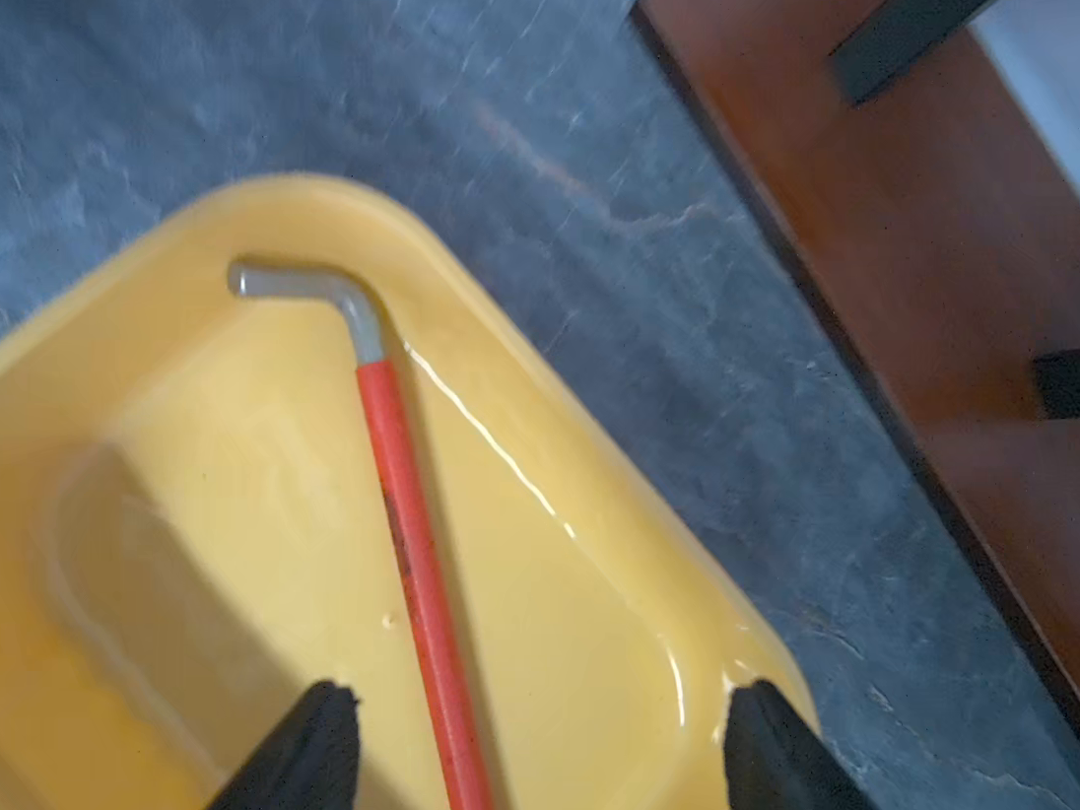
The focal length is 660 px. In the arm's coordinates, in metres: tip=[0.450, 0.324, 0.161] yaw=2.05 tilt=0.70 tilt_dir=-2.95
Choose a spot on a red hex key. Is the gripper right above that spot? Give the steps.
Red hex key: at (413, 550)
Going straight down, the gripper lands at: (444, 598)
Offset right in the image ≈ -0.011 m
Offset up in the image ≈ 0.014 m
Image right, in the arm's axes = (cos(yaw), sin(yaw)) = (cos(2.05), sin(2.05)) = (-0.461, 0.887)
Image up, in the arm's axes = (-sin(yaw), cos(yaw)) = (-0.887, -0.461)
Move = offset right × image right + offset up × image up = -0.011 × (-0.461, 0.887) + 0.014 × (-0.887, -0.461) = (-0.007, -0.016) m
Target = tip + move = (0.450, 0.324) + (-0.007, -0.016) = (0.443, 0.308) m
Distance to move = √((-0.007)² + (-0.016)²) = 0.017 m
Lined up (within 0.02 m)? 0.017 < 0.02, so yes
